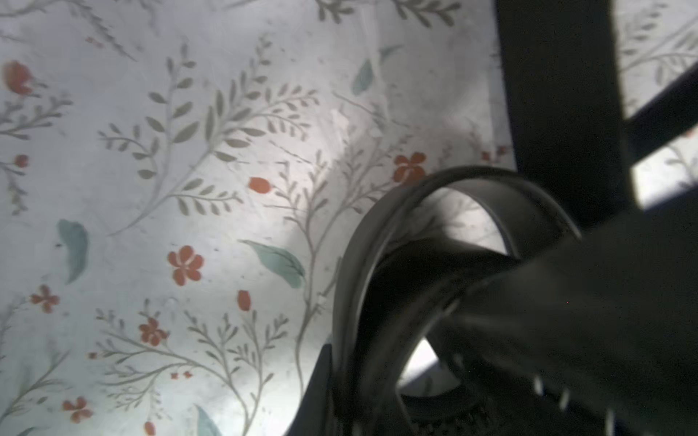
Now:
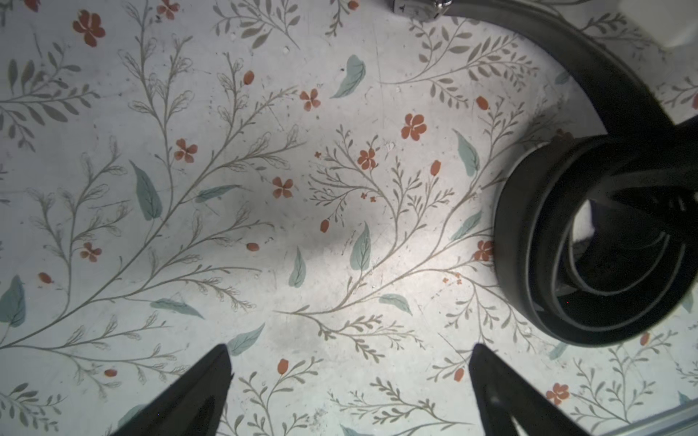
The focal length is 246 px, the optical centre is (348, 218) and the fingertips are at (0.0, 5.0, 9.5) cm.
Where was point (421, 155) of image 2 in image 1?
[216, 294]
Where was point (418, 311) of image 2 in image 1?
out of view
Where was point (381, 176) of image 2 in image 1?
[181, 343]
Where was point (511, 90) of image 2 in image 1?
[293, 144]
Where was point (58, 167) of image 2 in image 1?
out of view
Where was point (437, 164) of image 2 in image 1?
[244, 294]
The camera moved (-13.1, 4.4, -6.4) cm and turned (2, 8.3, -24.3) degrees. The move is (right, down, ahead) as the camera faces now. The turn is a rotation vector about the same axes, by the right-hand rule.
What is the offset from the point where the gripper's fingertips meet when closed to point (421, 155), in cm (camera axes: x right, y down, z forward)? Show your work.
Same point in image 1: (216, 294)
Lens distortion: small
Without the rotation = (216, 294) rotated by (-2, -8.3, 24.3) degrees = (141, 235)
Parallax in x = 141 - 421 = -280 px
Pixels from centre = 141 - 348 = -207 px
Depth = (focal length · move right - pixels from centre · move ahead) / parallax = (246 · (-13.1) - (-207) · (-6.4)) / (-280) = (-3222.6 - 1324.8) / (-280) = -4547.4 / (-280) = 16.2 cm
Right of the camera ≈ 4.8 cm
Down from the camera ≈ -3.9 cm
From the fingertips = (right, down, depth) - fingertips = (4.8, -3.9, 16.2) - (0.0, 5.0, 9.5) = (4.8, -8.9, 6.7) cm
Between the fingers? no
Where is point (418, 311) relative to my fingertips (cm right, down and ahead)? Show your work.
Same point in image 1: out of view, so can't triangulate
Estimated depth ≈ 17.8 cm
Right of the camera ≈ 5.1 cm
Down from the camera ≈ 6.3 cm
From the fingertips = (right, down, depth) - fingertips = (5.1, 6.3, 17.8) - (0.0, 5.0, 9.5) = (5.1, 1.3, 8.3) cm
Between the fingers? no
